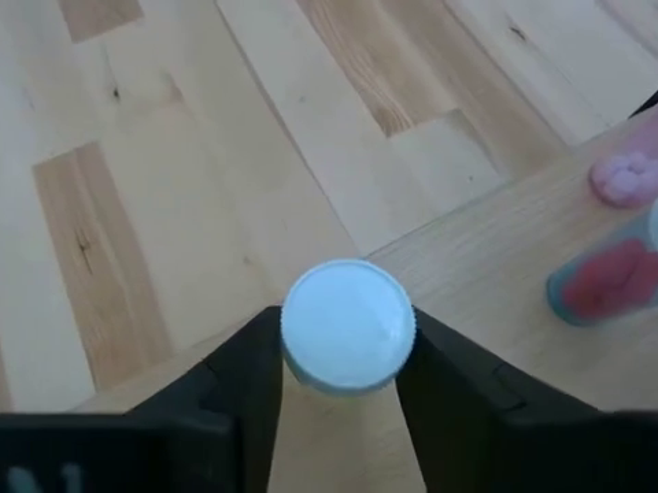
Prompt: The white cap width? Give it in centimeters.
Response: Just about 2.8 centimetres.

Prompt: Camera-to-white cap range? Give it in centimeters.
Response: That's 9.0 centimetres.

